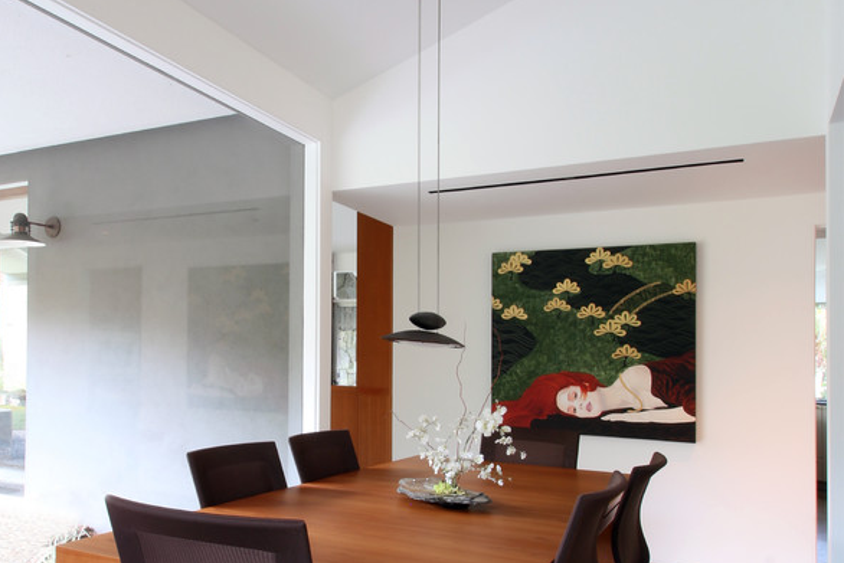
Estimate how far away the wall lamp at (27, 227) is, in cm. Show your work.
Endpoints: (10, 225), (61, 231)
Real size ≈ 19.0 cm
Size in pixels = sqrt((61 - 10)^2 + (231 - 225)^2) = 51 px
Focal length ≈ 750 px
Depth = focal length * real size / size in pixels = 750 * 19.0 / 51 = 279.4 cm
